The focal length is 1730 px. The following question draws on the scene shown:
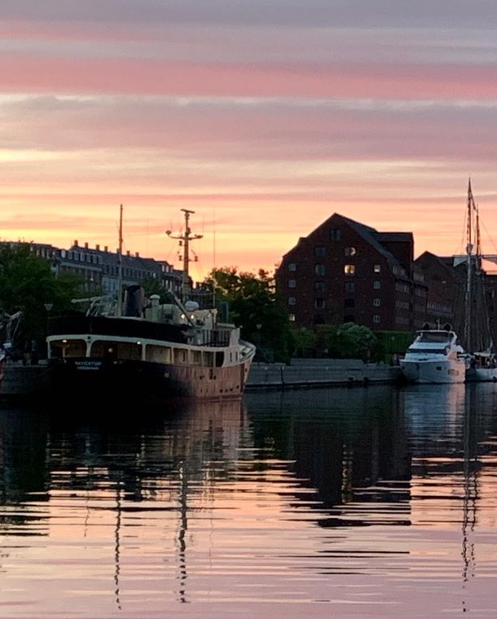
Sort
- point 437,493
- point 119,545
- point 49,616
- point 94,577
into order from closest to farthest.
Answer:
point 49,616
point 94,577
point 119,545
point 437,493

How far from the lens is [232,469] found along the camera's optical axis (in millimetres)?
40362

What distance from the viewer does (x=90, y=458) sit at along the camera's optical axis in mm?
44862

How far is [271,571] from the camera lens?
1991cm

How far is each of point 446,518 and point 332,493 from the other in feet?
19.1

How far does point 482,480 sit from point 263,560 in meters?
16.9

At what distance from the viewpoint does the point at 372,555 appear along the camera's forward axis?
21638mm

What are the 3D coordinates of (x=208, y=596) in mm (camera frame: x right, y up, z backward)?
(-414, -2947, -17625)

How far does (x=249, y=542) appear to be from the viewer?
75.9 feet

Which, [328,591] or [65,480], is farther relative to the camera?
[65,480]

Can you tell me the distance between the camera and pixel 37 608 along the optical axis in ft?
54.0

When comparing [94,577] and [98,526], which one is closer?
[94,577]

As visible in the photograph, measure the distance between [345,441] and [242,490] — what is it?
73.1 feet

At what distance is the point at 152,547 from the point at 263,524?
3925mm

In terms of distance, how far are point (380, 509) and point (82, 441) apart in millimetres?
26124

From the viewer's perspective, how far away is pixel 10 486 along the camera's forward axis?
3383 cm

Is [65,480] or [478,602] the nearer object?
[478,602]

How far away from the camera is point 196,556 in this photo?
2136 cm

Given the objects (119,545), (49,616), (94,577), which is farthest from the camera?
(119,545)

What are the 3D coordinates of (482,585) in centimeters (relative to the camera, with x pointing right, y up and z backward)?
(257, -303, -1888)

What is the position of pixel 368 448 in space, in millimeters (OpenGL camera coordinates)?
(3545, -4097, -50824)

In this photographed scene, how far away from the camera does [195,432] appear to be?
62.1m

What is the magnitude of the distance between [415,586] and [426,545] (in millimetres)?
4543
